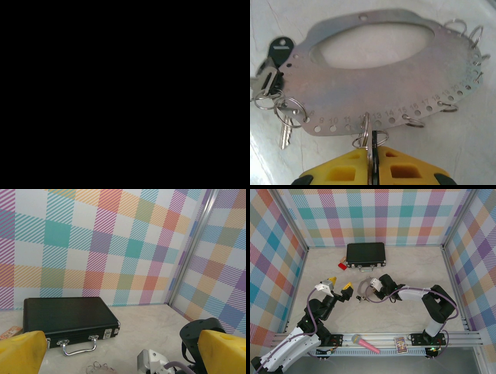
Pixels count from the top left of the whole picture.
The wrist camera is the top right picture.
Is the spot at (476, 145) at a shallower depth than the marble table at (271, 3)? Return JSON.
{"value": true}
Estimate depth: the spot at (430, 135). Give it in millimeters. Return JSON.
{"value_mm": 145}
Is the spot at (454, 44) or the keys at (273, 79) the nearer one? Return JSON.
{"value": "keys at (273, 79)"}
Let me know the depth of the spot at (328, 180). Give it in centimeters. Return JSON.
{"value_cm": 6.4}
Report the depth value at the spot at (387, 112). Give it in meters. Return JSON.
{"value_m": 0.134}
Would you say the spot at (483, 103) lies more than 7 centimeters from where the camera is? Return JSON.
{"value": true}
